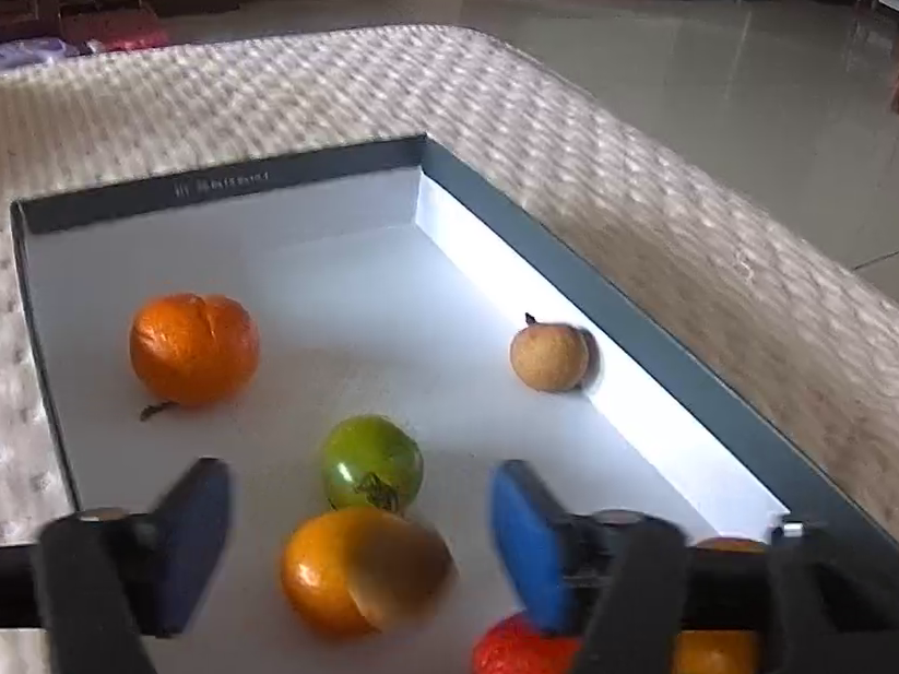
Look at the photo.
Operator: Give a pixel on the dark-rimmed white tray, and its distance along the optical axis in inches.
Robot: (213, 181), 12.1 inches
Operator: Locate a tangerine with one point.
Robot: (192, 346)
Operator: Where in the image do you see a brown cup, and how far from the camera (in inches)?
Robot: I don't see any brown cup in this image.
